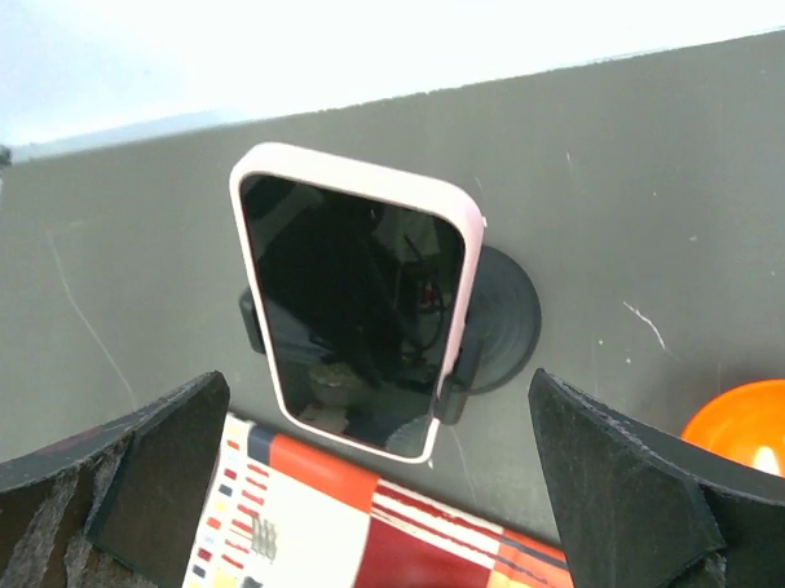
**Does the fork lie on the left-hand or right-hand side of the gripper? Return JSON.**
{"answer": "left"}

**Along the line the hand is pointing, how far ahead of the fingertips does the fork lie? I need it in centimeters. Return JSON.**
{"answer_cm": 4.5}

